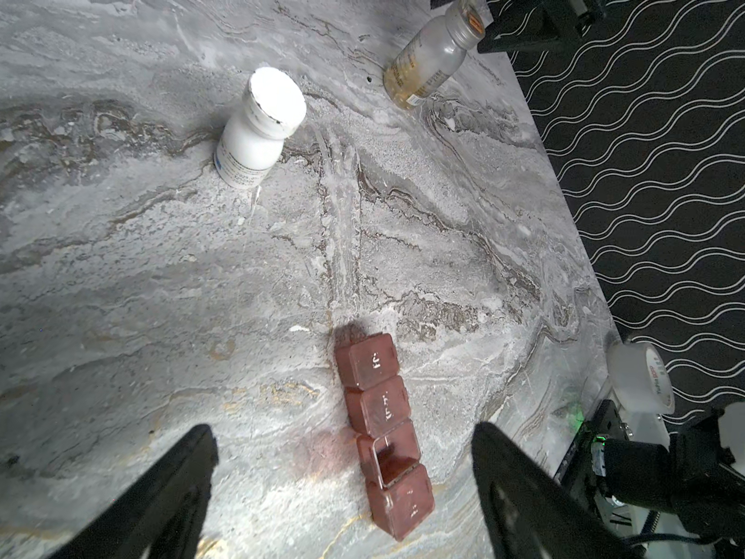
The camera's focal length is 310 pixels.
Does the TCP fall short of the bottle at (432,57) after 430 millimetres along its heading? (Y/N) N
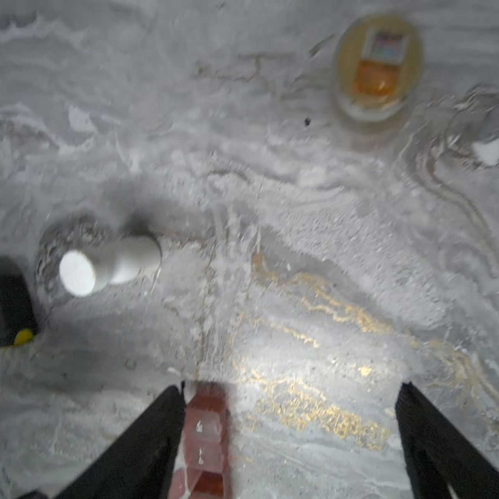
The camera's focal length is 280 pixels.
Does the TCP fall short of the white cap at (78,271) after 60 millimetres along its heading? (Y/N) Y
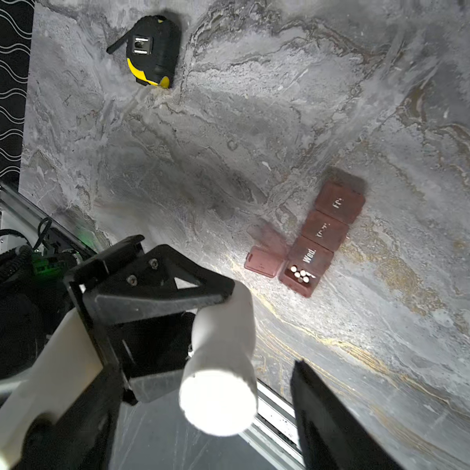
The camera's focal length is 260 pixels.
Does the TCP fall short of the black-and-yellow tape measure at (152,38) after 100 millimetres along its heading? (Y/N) Y
